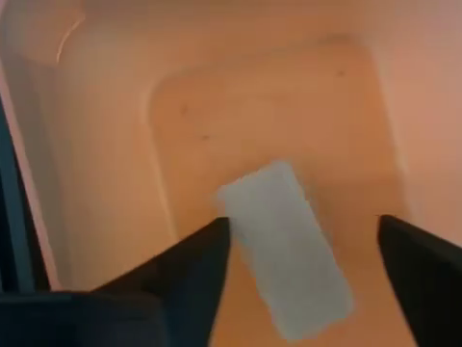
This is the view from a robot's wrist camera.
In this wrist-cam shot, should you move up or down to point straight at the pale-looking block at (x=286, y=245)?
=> down
